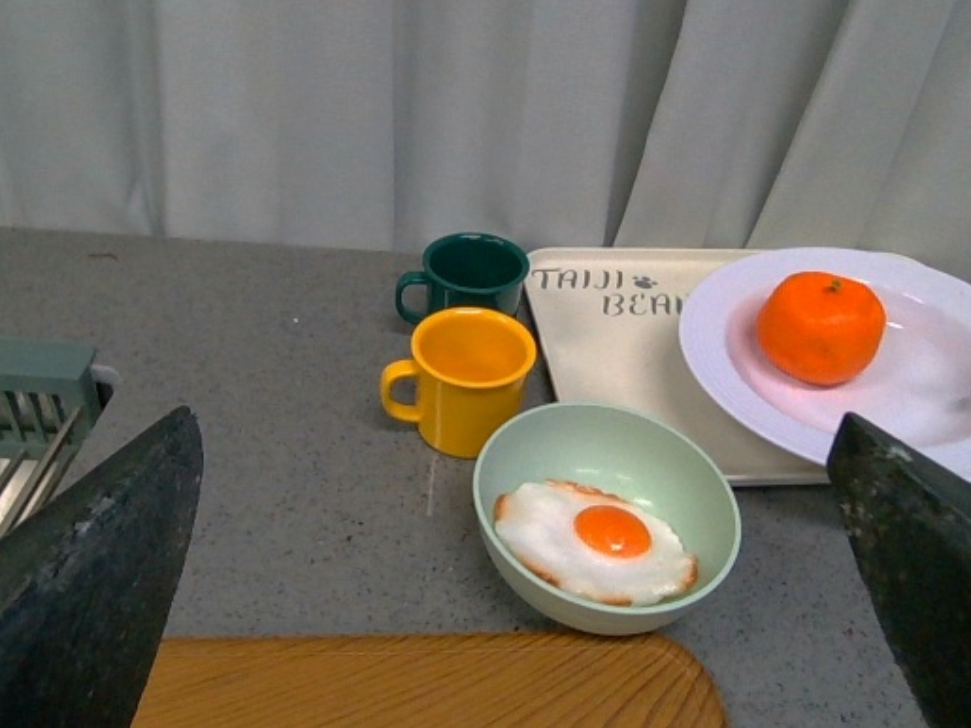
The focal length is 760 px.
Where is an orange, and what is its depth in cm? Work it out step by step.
Pixel: (821, 325)
Edge pixels: (796, 375), (845, 278)
Span in the image = √((845 − 796)² + (375 − 278)²) = 109 px
Physical span ≈ 7.6 cm
Depth = focal length × physical span / span in the image = 760 × 7.6 / 109 = 53.0 cm
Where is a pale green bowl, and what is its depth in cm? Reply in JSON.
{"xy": [611, 447], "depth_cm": 43.7}
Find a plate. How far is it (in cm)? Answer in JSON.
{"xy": [954, 338], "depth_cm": 55.2}
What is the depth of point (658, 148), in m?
0.62
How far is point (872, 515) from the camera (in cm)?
9.0
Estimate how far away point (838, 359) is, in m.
0.51
